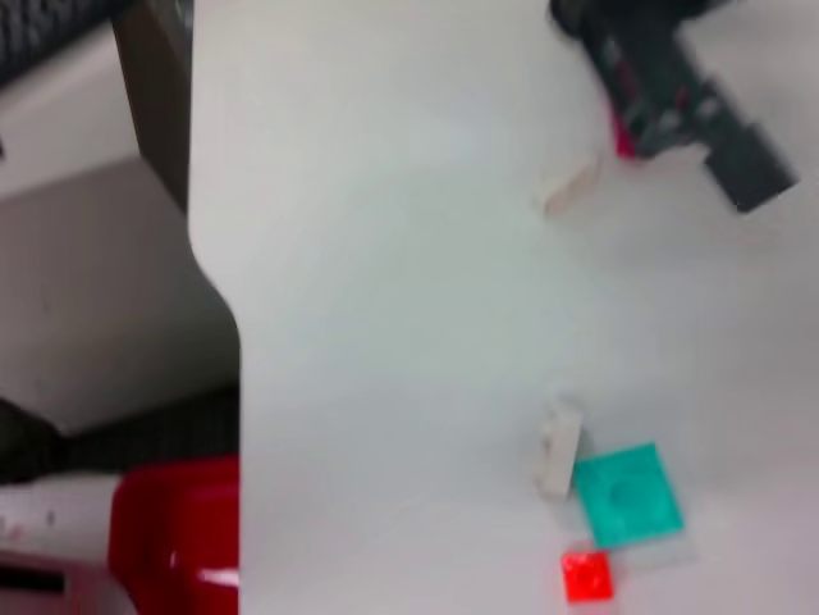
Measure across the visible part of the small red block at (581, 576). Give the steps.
Physical size ≈ 1.6 cm
Edge pixels: (564, 578), (609, 574)
Apparent size = √((609 − 564)² + (578 − 574)²) = 45 px
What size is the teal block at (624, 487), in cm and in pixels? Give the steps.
Physical size ≈ 3.2 cm
Edge pixels: (614, 453), (640, 541)
Apparent size = √((640 − 614)² + (541 − 453)²) = 92 px
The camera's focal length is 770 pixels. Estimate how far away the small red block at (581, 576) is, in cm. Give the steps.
Depth = focal length × physical size ÷ apparent size = 770 × 1.6 ÷ 45 = 27.4 cm
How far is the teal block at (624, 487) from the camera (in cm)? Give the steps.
Depth = focal length × physical size ÷ apparent size = 770 × 3.2 ÷ 92 = 26.8 cm
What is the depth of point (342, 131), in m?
0.373
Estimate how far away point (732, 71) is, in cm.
36.1
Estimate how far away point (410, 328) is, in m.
0.327
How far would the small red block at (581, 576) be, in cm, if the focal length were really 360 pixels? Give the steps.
Depth = focal length × physical size ÷ apparent size = 360 × 1.6 ÷ 45 = 12.8 cm
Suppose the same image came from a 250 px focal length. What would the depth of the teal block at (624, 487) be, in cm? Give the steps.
Depth = focal length × physical size ÷ apparent size = 250 × 3.2 ÷ 92 = 8.7 cm
